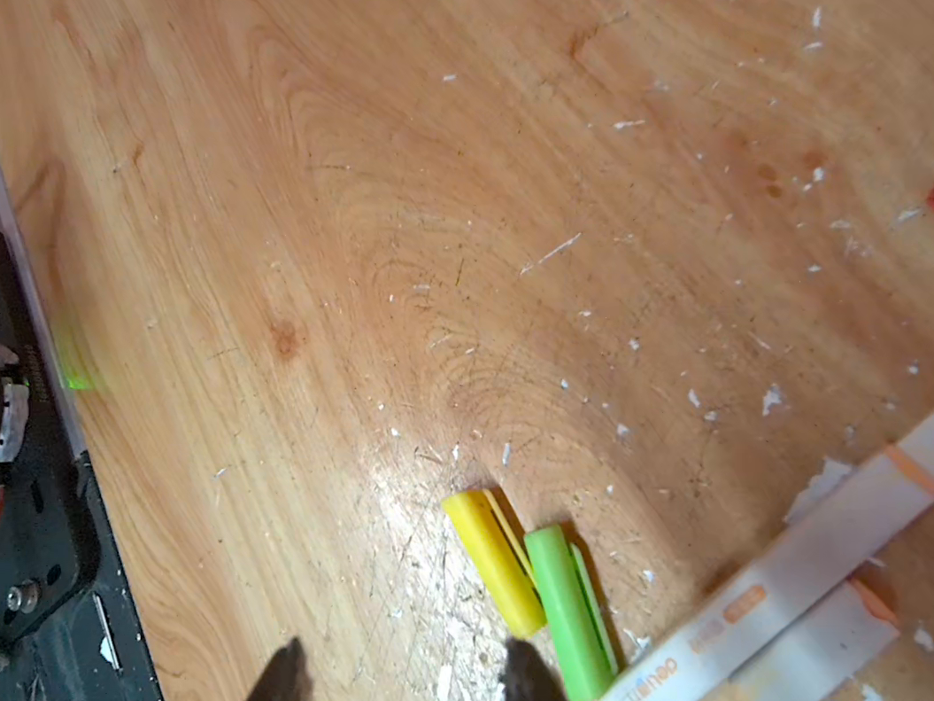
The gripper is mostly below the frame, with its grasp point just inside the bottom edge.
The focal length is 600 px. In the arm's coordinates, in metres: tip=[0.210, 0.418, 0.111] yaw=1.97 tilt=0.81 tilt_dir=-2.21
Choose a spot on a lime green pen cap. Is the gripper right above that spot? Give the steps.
Lime green pen cap: pixel (555, 556)
Spot straight below the gripper: (538, 583)
Error right in the image: about 0.005 m
Error up in the image: about 0.007 m
Image right, in the arm's axes = (cos(yaw), sin(yaw)) = (cos(1.97), sin(1.97)) = (-0.389, 0.921)
Image up, in the arm's axes = (-sin(yaw), cos(yaw)) = (-0.921, -0.389)
Move = error right * image right + error up * image up = 0.005 * (-0.389, 0.921) + 0.007 * (-0.921, -0.389) = (-0.008, 0.002) m
New position = tip + move = (0.210, 0.418) + (-0.008, 0.002) = (0.202, 0.420) m
Distance to move = sqrt((-0.008)^2 + 0.002^2) = 0.008 m
Lined up (within 0.02 m)? 0.008 < 0.02, so yes
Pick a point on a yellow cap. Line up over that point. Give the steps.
Yellow cap: pixel (472, 509)
Spot straight below the gripper: (538, 583)
Error right in the image: about -0.019 m
Error up in the image: about 0.019 m
Image right, in the arm's axes = (cos(yaw), sin(yaw)) = (cos(1.97), sin(1.97)) = (-0.389, 0.921)
Image up, in the arm's axes = (-sin(yaw), cos(yaw)) = (-0.921, -0.389)
Move = error right * image right + error up * image up = -0.019 * (-0.389, 0.921) + 0.019 * (-0.921, -0.389) = (-0.010, -0.025) m
New position = tip + move = (0.210, 0.418) + (-0.010, -0.025) = (0.200, 0.393) m
Distance to move = sqrt((-0.010)^2 + (-0.025)^2) = 0.027 m
Lined up to begin with (within 0.02 m)? 0.027 >= 0.02, so no
